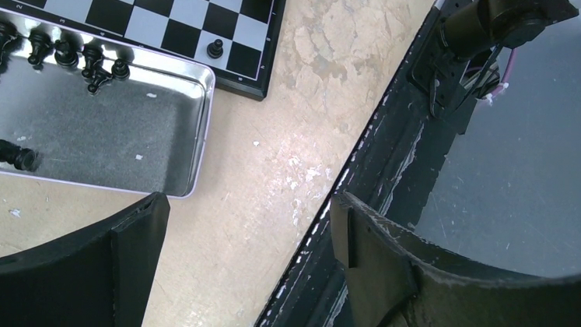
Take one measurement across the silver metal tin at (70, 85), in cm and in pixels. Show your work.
Real size ≈ 12.1 cm
Edges: (45, 178), (85, 34)
Apparent size = √((85 - 45)² + (178 - 34)²) = 149 px
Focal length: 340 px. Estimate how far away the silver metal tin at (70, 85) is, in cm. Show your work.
Depth = focal length × real size / apparent size = 340 × 12.1 / 149 = 27.6 cm
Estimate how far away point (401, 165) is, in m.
0.400
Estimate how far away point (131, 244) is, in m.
0.106
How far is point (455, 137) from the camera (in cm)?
43.4
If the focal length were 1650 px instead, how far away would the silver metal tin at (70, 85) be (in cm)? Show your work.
Depth = focal length × real size / apparent size = 1650 × 12.1 / 149 = 134.0 cm
